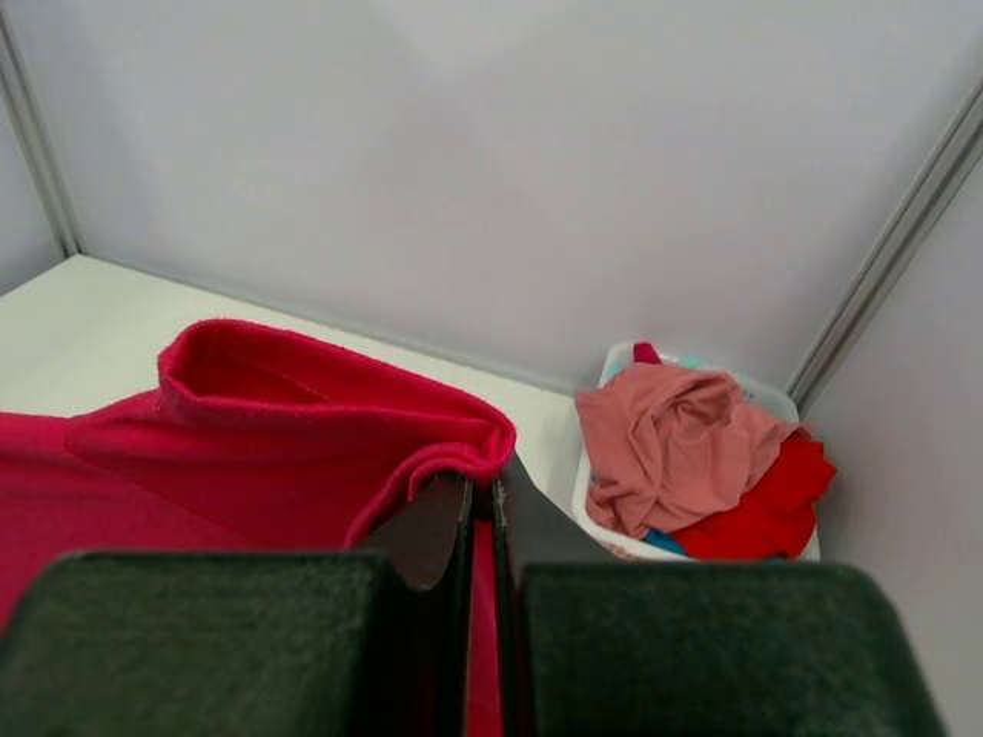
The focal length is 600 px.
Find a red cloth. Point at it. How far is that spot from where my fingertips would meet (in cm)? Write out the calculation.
Where the fingertips would meet: at (482, 440), depth: about 14.9 cm
Red cloth: at (773, 521), depth: about 63.0 cm
Forward = object depth - fingertip depth = 63.0 - 14.9 = 48.1 cm
Right of the fingertips: about 29.8 cm
Down from the fingertips: about 14.4 cm
Straight-line distance = sqrt(forward^2 + right^2 + down^2) = sqrt(48.1^2 + 29.8^2 + 14.4^2) = 58.4 cm
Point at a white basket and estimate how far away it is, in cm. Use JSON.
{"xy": [787, 406], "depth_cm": 82.2}
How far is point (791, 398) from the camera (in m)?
0.842
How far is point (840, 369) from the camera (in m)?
0.766
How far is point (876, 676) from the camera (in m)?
0.029
